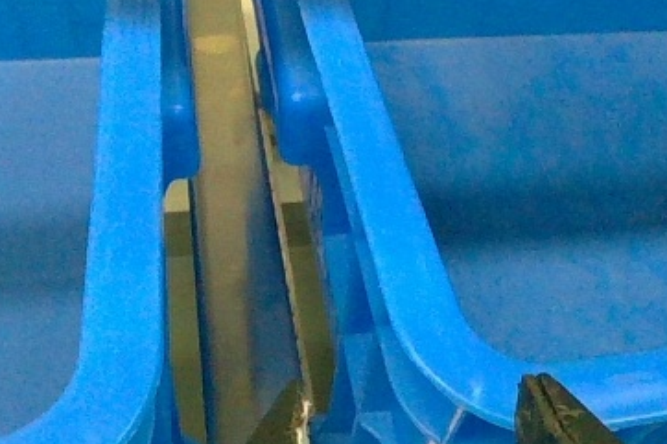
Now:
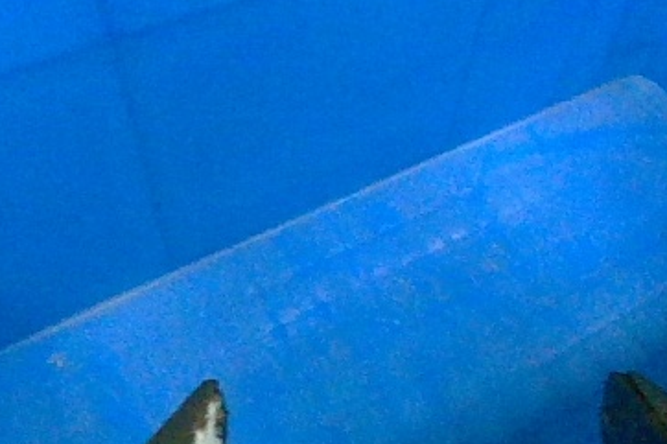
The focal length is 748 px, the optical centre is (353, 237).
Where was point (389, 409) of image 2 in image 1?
[601, 147]
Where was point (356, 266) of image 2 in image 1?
[595, 72]
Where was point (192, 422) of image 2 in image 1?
on the gripper
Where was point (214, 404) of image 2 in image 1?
on the gripper
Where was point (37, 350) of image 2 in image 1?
[390, 51]
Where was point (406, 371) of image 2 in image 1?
[617, 132]
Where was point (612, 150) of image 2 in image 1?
out of view
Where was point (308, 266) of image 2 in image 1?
[564, 62]
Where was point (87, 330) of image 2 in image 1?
[421, 51]
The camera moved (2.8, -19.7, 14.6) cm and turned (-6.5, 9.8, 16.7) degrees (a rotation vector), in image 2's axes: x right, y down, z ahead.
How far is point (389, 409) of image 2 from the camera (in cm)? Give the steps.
In image 1: (601, 147)
Lens distortion: small
Corrected for the turn = (601, 147) rotated by (6.5, -9.8, -16.7) degrees = (424, 16)
Parallax in y = 16 − 409 = -393 px
Pixels from centre = 16 − 237 = -221 px
Depth = (focal length × move down − pixels from centre × move ahead) ÷ parallax = (748 × (-19.7) − (-221) × 14.6) ÷ (-393) = (-14735.6 − (-3226.6)) ÷ (-393) = -11509 ÷ (-393) = 29.3 cm
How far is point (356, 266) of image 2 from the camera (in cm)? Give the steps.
In image 1: (595, 72)
Lens distortion: small
Corrected for the turn = (595, 72) rotated by (6.5, -9.8, -16.7) degrees = (398, -57)
Parallax in y = -57 − 266 = -323 px
Pixels from centre = -57 − 237 = -294 px
Depth = (focal length × move down − pixels from centre × move ahead) ÷ parallax = (748 × (-19.7) − (-294) × 14.6) ÷ (-323) = (-14735.6 − (-4292.4)) ÷ (-323) = -10443.2 ÷ (-323) = 32.3 cm
